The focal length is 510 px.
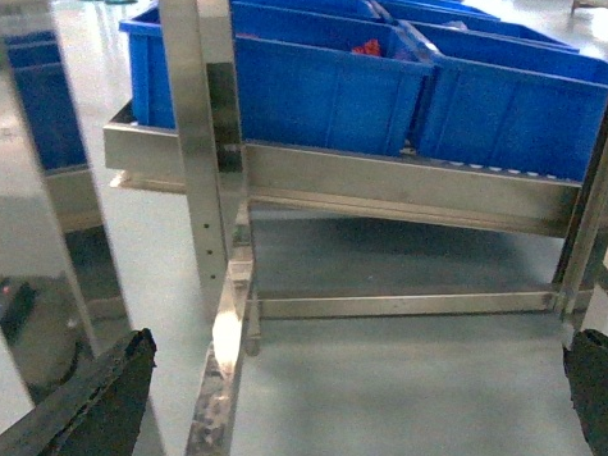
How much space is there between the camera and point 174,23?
0.650 m

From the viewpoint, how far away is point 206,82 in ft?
2.260

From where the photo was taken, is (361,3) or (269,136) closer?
(269,136)

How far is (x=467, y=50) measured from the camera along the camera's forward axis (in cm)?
110.1

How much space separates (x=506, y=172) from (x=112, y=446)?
0.885 meters

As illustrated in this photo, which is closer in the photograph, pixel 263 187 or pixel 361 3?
pixel 263 187

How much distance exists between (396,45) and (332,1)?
0.482 meters

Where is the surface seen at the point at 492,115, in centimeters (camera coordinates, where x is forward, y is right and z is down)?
(84.4, 31.2, -18.7)

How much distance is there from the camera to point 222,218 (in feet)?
2.622

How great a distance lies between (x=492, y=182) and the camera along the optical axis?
2.771ft

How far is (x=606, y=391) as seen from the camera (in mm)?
86

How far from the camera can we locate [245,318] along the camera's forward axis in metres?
0.682

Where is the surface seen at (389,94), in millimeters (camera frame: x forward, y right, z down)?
(811, 136, -213)

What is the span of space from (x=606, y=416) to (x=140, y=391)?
0.083m

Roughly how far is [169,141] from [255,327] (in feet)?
1.075

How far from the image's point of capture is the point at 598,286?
31.98 inches

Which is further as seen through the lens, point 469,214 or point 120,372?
point 469,214
